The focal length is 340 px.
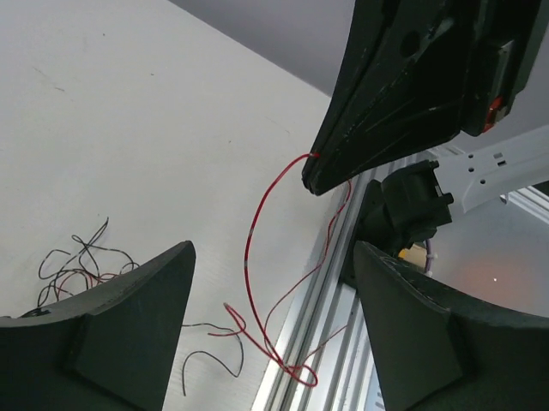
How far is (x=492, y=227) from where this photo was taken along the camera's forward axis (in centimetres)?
63.1

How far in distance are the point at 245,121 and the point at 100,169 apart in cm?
23.0

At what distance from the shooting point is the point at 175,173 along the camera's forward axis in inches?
17.99

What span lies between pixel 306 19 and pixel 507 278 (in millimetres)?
591

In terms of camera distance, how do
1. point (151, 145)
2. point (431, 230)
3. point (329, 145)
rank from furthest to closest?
point (151, 145)
point (431, 230)
point (329, 145)

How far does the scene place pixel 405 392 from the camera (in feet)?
0.32

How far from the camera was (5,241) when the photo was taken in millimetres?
352

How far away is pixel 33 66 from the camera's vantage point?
1.505 ft

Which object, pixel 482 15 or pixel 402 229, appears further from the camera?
pixel 402 229

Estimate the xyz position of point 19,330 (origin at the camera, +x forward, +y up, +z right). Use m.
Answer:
(0.053, -0.019, -0.041)

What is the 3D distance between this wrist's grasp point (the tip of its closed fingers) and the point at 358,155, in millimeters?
66

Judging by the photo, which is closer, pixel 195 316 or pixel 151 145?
pixel 195 316

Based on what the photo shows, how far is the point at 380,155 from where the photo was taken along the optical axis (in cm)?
17.6

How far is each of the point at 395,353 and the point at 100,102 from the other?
50.2 cm

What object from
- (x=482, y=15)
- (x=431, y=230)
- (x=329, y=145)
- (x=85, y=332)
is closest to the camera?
(x=85, y=332)

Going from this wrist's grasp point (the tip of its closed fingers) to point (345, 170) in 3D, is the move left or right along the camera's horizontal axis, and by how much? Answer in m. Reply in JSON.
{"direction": "right", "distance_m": 0.037}

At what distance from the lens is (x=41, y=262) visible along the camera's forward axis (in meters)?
0.35

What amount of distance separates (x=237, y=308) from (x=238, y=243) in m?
0.08

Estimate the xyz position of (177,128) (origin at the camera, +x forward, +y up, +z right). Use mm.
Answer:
(492, 120, -145)

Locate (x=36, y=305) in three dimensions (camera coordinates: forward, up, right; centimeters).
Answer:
(33.6, -9.5, -24.2)

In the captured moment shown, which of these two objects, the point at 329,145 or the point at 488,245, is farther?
the point at 488,245

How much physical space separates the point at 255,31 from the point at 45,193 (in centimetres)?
50.0

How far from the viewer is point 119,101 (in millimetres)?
480

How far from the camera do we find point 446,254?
0.56 meters

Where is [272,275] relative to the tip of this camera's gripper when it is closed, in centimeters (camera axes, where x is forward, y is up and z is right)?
(29.0, -6.7, -0.4)

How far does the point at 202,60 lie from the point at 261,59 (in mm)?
114

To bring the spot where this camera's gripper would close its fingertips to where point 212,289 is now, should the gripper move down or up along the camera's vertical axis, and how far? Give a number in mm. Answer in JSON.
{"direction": "down", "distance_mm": 78}
